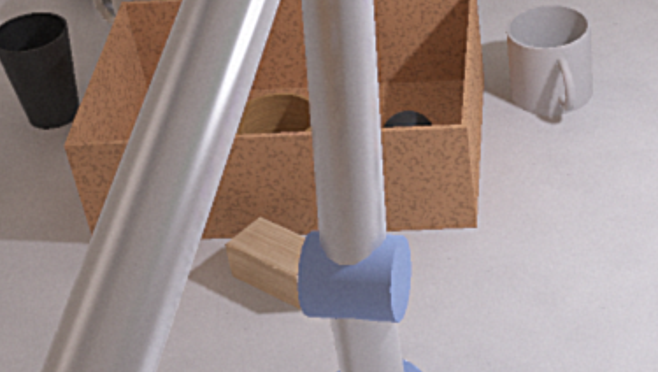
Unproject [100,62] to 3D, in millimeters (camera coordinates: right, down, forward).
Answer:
(-229, -124, 1588)

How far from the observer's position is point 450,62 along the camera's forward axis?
1674 mm

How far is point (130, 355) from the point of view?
748mm

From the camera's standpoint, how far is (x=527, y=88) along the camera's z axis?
5.273 feet

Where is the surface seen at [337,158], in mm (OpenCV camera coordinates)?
(7, -20, 1142)

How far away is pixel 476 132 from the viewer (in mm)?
1532

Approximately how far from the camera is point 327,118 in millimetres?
1132

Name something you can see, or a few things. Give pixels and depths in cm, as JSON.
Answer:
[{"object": "mug", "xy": [550, 69], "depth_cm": 158.0}, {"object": "cup", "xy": [39, 67], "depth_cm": 166.4}]

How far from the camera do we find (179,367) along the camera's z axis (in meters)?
1.387

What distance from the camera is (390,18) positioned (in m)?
1.649

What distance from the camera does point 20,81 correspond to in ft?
5.510
